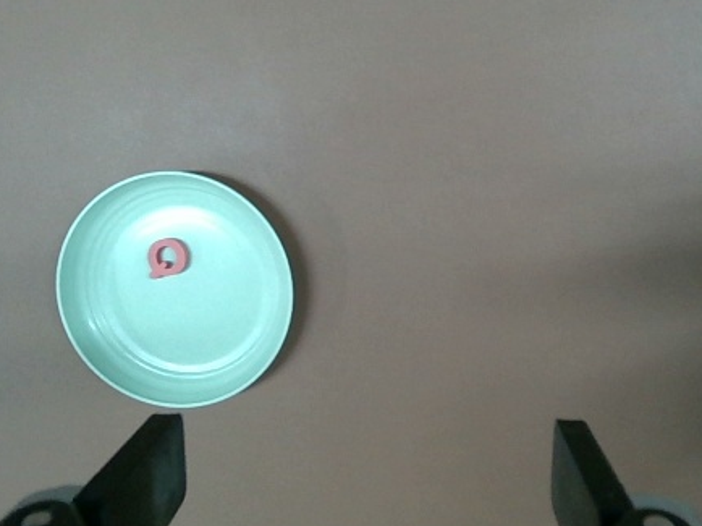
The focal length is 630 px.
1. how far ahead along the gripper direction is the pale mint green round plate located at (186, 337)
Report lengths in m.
0.369 meters.
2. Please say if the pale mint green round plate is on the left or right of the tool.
Left.
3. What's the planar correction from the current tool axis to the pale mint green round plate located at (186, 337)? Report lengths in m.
Left: 0.182 meters / down: 0.077 meters.
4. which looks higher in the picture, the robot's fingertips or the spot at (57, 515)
The robot's fingertips.
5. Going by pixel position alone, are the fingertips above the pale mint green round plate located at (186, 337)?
No.
